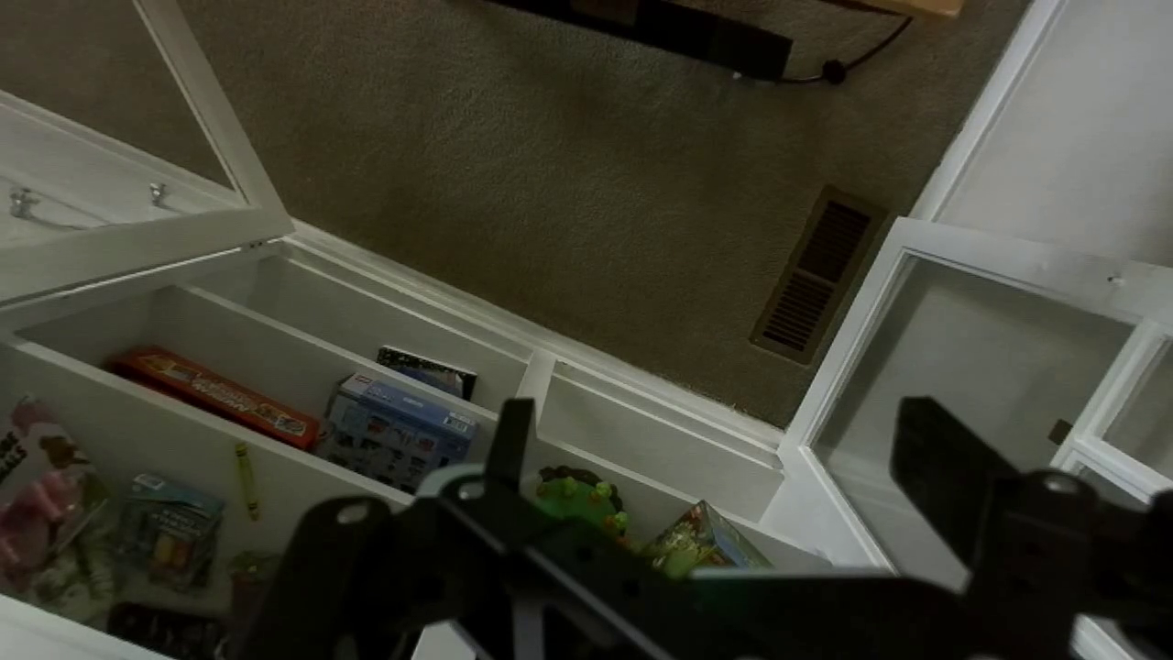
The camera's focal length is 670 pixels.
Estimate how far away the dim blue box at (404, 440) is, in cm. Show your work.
Real span: about 18.8 cm
Edges: (329, 410), (457, 462)
Span in the image = sqrt((457 - 329)^2 + (462 - 410)^2) = 138 px
Depth = focal length * real span / span in the image = 670 * 18.8 / 138 = 91.3 cm
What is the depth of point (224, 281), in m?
1.157
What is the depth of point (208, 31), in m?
1.249
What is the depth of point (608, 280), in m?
1.320
